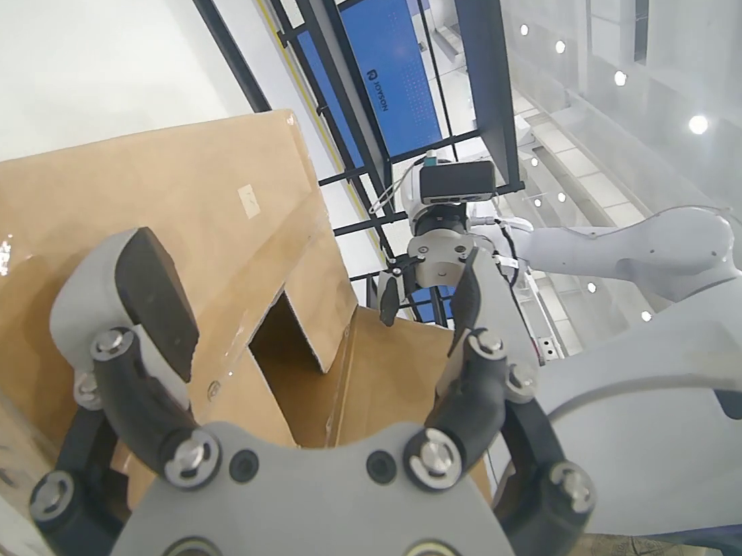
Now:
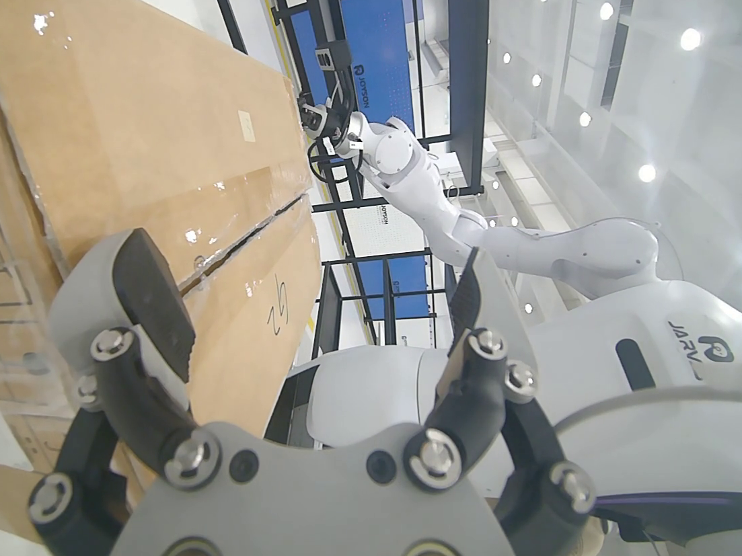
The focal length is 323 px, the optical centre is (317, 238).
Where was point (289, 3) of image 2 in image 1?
[293, 24]
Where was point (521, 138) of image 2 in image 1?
[554, 109]
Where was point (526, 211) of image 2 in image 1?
[573, 184]
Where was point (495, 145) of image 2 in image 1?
[527, 121]
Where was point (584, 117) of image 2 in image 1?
[619, 76]
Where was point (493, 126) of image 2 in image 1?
[522, 102]
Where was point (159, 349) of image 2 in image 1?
on the gripper
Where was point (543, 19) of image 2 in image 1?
out of view
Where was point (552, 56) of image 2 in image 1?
[573, 19]
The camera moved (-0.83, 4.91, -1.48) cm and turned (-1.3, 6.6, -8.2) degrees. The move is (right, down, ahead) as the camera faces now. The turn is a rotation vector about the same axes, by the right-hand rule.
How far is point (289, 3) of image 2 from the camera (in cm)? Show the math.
In image 1: (293, 24)
Lens distortion: too large to triangulate
Depth by eye ≈ 248.8 cm
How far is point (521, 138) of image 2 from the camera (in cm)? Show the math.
In image 1: (554, 109)
Lens distortion: too large to triangulate
Depth by eye ≈ 522.4 cm
